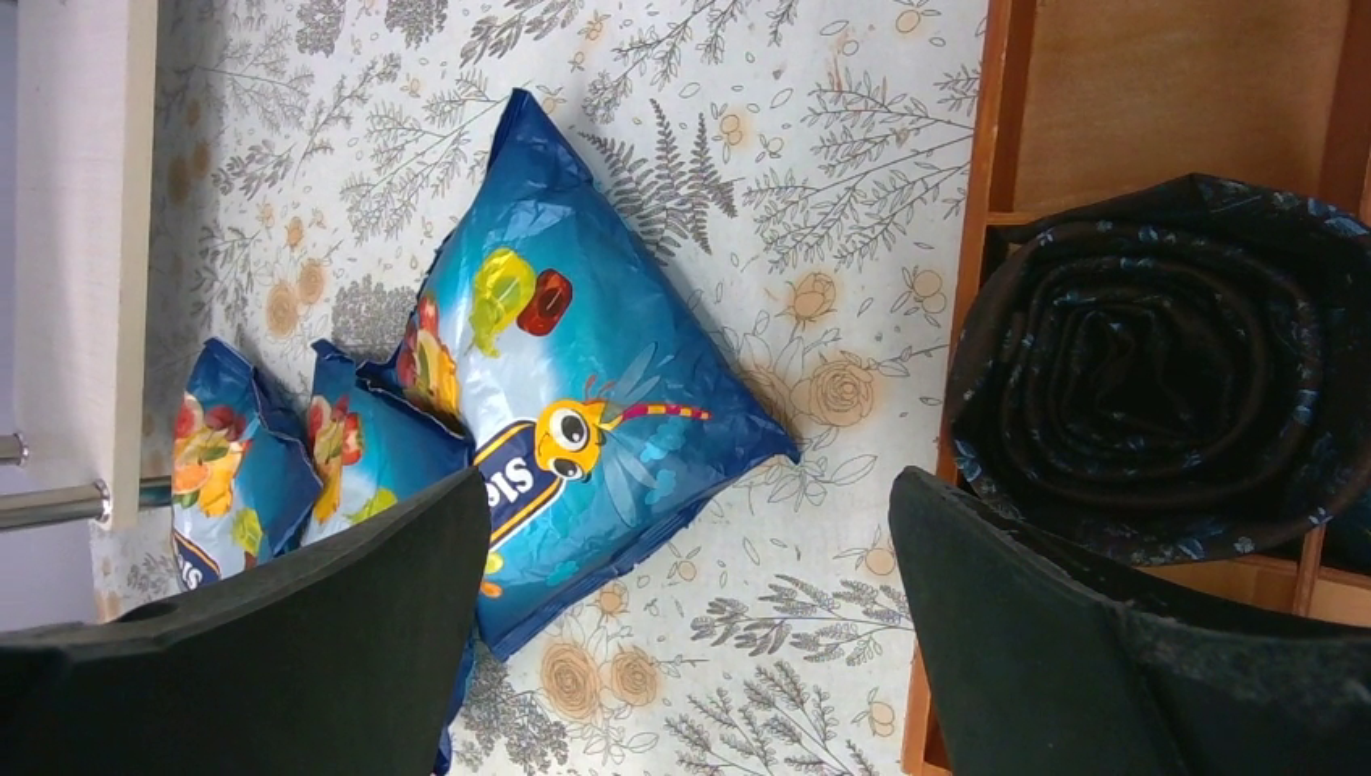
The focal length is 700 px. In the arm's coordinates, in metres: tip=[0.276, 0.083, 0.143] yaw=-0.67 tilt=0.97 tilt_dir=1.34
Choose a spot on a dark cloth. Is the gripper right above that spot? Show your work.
Dark cloth: pixel (1158, 380)
Going straight down, the gripper lands at: (884, 435)
Gap right in the picture ≈ 0.088 m
Gap up in the picture ≈ 0.021 m
Picture right, in the arm's axes = (cos(yaw), sin(yaw)) = (cos(-0.67), sin(-0.67)) = (0.784, -0.621)
Picture up, in the arm's axes = (-sin(yaw), cos(yaw)) = (0.621, 0.784)
Move = gap right · picture right + gap up · picture up = 0.088 · (0.784, -0.621) + 0.021 · (0.621, 0.784) = (0.082, -0.038) m
Goal = tip + move = (0.276, 0.083) + (0.082, -0.038) = (0.358, 0.045) m
Length of the move = √(0.082² + (-0.038)²) = 0.090 m
Lined up (within 0.02 m)? 0.090 ≥ 0.02, so no
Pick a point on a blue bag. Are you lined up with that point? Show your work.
Blue bag: pixel (558, 356)
Going straight down, the gripper lands at: (884, 435)
Gap right in the picture ≈ -0.122 m
Gap up in the picture ≈ 0.031 m
Picture right, in the arm's axes = (cos(yaw), sin(yaw)) = (cos(-0.67), sin(-0.67)) = (0.784, -0.621)
Picture up, in the arm's axes = (-sin(yaw), cos(yaw)) = (0.621, 0.784)
Move = gap right · picture right + gap up · picture up = -0.122 · (0.784, -0.621) + 0.031 · (0.621, 0.784) = (-0.076, 0.100) m
Goal = tip + move = (0.276, 0.083) + (-0.076, 0.100) = (0.200, 0.183) m
Length of the move = √((-0.076)² + 0.100²) = 0.126 m
Lined up (within 0.02 m)? 0.126 ≥ 0.02, so no
